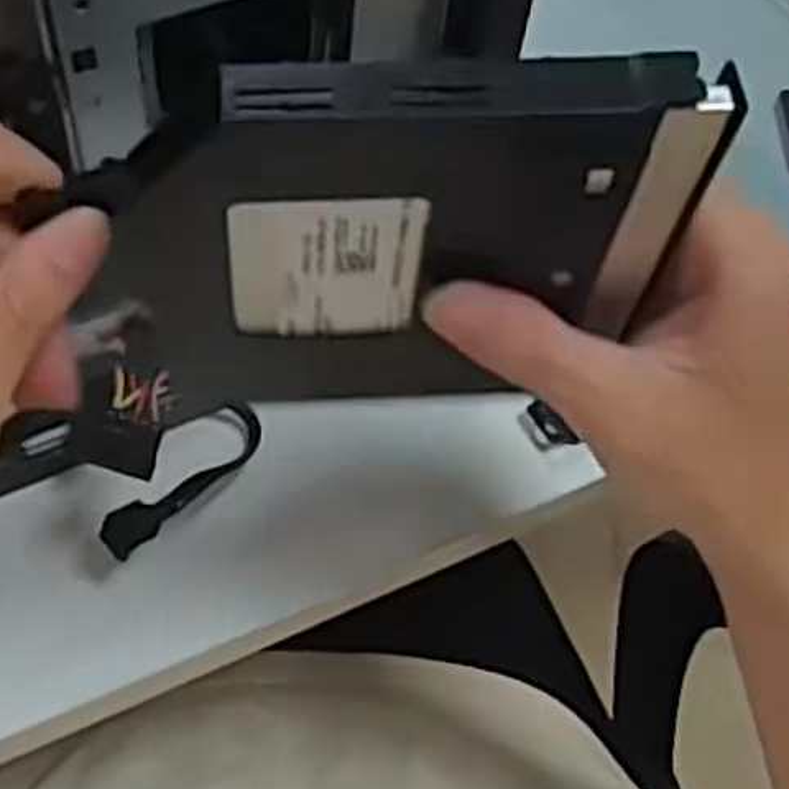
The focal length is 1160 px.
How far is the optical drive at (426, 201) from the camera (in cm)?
28.6
